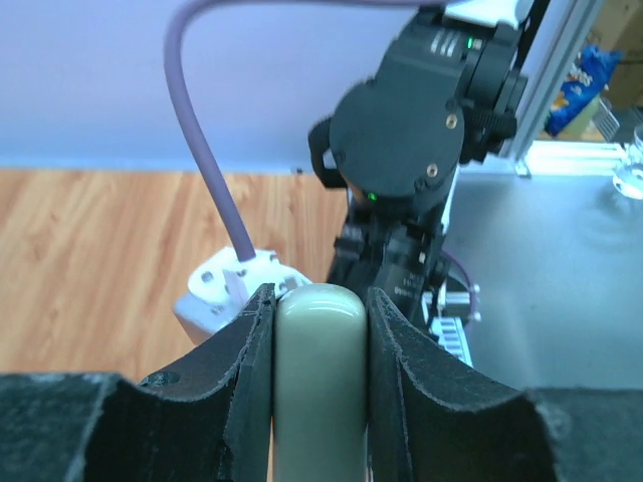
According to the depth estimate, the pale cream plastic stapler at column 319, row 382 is 11.6cm from the camera.
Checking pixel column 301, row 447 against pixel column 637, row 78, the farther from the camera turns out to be pixel column 637, row 78.
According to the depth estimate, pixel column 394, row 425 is 8.7cm from the camera.
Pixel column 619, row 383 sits 49.3cm from the camera.
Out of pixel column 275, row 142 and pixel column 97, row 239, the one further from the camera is pixel column 275, row 142.
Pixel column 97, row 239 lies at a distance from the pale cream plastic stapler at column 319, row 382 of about 58.0cm.
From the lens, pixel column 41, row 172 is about 68.8cm away.
